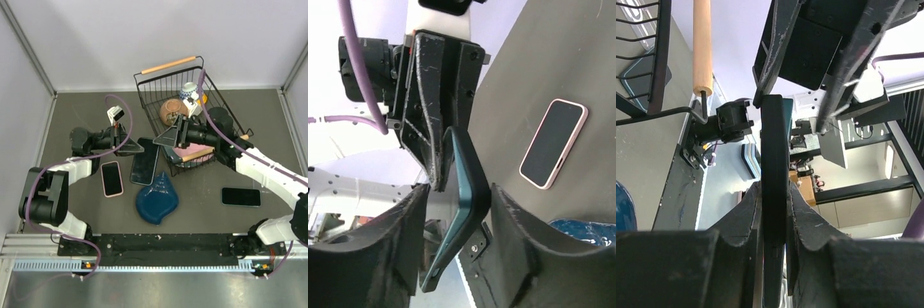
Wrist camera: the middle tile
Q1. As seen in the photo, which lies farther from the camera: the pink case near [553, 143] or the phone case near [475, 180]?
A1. The pink case.

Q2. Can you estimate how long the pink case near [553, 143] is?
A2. 152 mm.

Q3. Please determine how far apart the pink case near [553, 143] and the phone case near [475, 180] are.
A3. 318 mm.

